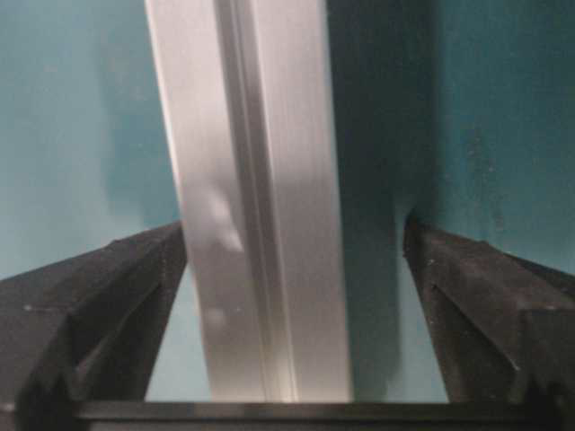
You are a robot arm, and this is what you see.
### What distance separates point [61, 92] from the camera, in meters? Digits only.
0.148

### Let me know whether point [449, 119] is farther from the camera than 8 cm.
yes

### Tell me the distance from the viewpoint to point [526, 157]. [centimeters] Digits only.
14.9

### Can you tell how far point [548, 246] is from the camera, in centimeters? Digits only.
15.8

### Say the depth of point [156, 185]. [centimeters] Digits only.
15.4

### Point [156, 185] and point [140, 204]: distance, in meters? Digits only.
0.010

